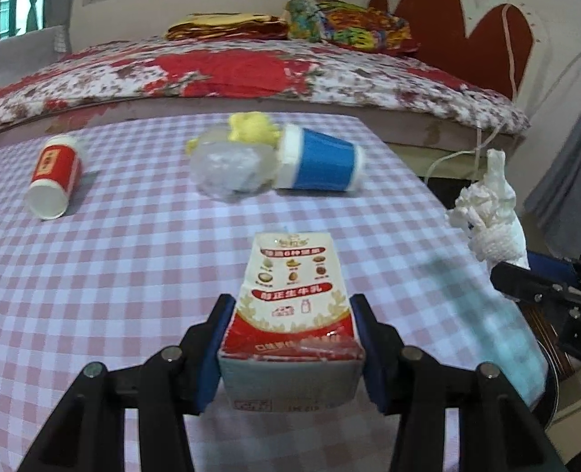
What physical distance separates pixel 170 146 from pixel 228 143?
0.496 feet

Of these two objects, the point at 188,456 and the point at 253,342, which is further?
the point at 253,342

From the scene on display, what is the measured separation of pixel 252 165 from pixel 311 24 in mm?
1314

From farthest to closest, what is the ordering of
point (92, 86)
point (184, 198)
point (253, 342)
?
point (92, 86), point (184, 198), point (253, 342)

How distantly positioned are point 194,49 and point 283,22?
0.484 metres

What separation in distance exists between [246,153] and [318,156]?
0.069m

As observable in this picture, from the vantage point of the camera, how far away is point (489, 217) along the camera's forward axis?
5.33 inches

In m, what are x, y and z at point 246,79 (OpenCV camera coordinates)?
(-0.081, -0.291, 0.453)

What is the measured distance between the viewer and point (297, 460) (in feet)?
0.386

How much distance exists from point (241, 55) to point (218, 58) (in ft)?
0.200

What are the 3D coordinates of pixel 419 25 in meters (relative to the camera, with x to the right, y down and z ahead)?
(0.666, -1.079, 1.003)

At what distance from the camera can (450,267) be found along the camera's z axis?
234 millimetres

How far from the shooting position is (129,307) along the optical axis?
176mm

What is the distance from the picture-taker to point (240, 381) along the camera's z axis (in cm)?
8.4

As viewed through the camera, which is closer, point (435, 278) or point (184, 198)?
point (435, 278)

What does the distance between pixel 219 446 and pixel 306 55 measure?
70.0 cm

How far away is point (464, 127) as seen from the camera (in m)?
0.612

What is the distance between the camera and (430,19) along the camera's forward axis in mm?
916

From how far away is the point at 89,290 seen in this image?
17.8 cm

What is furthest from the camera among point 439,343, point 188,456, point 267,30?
point 267,30

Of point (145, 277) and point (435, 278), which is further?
point (435, 278)

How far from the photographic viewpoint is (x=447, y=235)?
0.269 m

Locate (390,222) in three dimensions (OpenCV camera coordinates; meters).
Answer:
(0.103, -0.014, 0.274)
